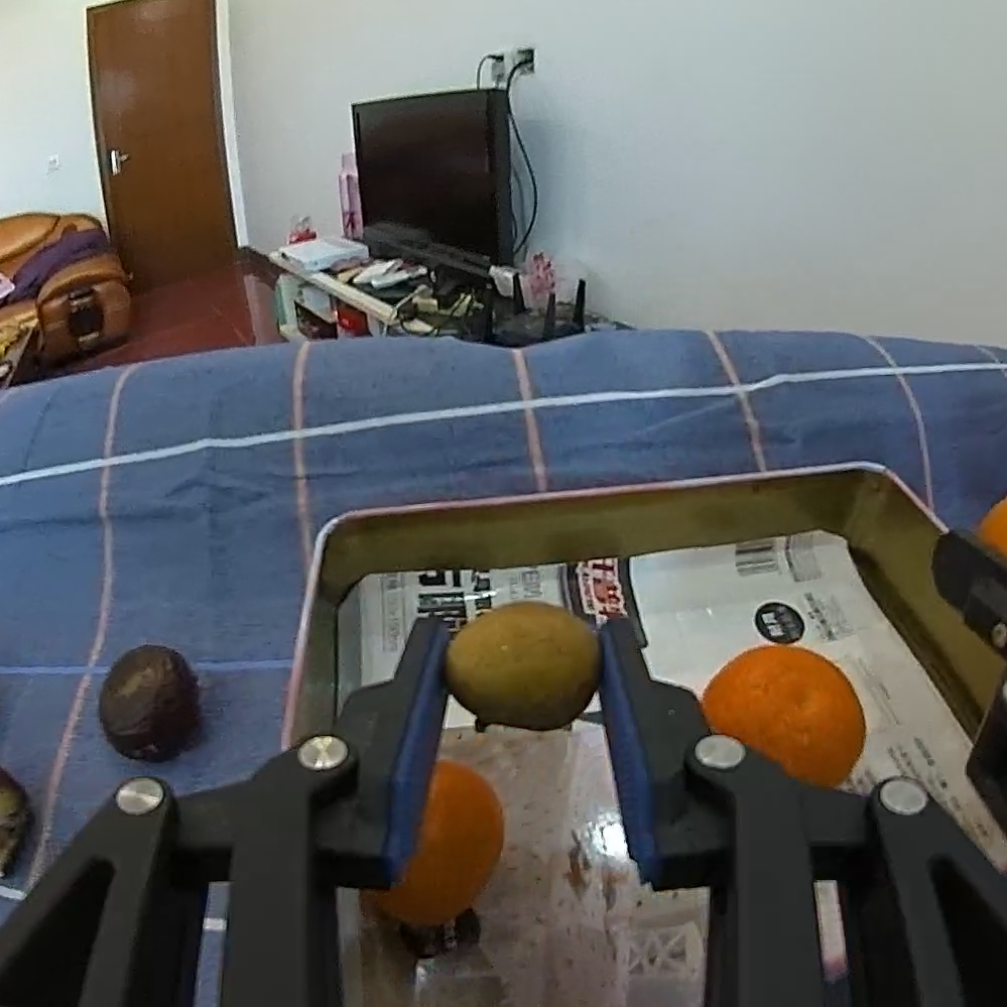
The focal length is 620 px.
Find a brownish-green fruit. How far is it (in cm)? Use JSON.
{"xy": [525, 666], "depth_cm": 10.2}
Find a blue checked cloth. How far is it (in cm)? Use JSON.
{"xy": [60, 525], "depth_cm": 20.9}
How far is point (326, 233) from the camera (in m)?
2.533
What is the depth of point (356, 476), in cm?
22.5
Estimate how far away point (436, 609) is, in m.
0.201
